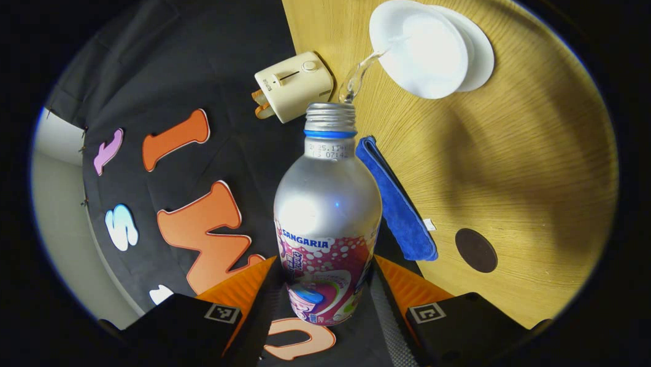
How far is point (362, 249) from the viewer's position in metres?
0.096

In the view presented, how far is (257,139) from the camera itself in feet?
1.736

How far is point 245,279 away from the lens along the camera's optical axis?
98mm

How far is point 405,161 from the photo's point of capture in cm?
29.4

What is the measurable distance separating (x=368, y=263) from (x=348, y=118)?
95 mm

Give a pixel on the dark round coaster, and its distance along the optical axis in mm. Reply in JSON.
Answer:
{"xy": [476, 250], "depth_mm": 195}

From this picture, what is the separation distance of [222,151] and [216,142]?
0.127 ft

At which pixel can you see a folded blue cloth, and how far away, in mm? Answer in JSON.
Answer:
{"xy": [398, 204], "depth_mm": 370}

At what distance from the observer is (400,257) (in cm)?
48.8

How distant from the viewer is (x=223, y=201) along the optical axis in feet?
1.595

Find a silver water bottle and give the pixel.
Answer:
(328,201)

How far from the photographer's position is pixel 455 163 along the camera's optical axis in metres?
0.183

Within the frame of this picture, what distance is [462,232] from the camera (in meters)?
0.218

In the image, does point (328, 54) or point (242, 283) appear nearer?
point (242, 283)

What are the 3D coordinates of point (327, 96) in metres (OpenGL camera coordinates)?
(0.005, 0.226, -0.409)

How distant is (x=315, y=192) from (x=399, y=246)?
50.2 centimetres

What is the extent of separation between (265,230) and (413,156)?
40.2 centimetres

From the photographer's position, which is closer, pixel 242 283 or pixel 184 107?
pixel 242 283

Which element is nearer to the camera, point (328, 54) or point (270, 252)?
point (328, 54)

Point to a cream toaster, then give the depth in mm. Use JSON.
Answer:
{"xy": [294, 85], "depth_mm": 339}

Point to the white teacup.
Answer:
(423, 47)

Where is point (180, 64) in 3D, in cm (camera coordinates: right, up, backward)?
(-44.6, 41.3, -36.5)
